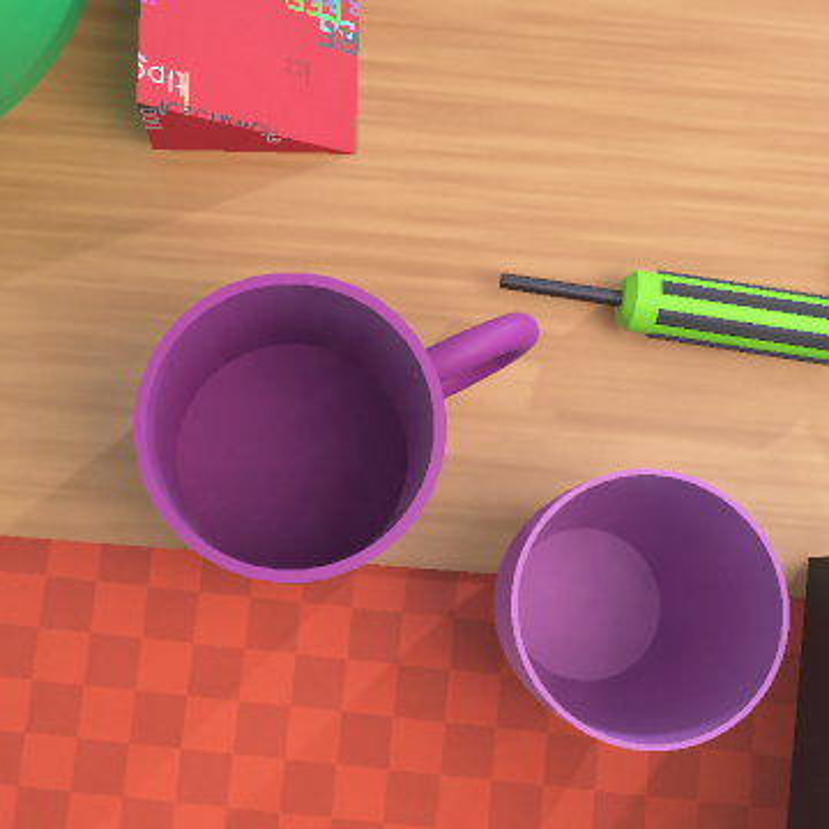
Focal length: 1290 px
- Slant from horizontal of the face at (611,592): 0 degrees
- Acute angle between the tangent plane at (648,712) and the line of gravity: 8 degrees
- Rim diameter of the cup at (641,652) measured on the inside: 6.6 cm
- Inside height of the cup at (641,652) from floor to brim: 7.4 cm
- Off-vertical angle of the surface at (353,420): 90 degrees
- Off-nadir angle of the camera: 9 degrees
